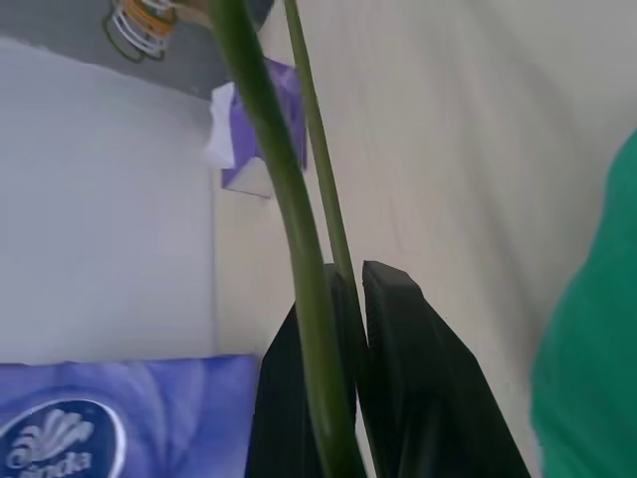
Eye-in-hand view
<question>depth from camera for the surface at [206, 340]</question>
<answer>56.5 centimetres.</answer>
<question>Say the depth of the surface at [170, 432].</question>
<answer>34.7 centimetres.</answer>
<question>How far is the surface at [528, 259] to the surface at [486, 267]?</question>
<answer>2.4 centimetres.</answer>
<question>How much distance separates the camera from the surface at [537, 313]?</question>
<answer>18.2 centimetres.</answer>
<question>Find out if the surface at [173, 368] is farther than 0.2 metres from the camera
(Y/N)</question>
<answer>Y.</answer>
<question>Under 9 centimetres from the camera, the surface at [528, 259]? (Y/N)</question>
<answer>N.</answer>
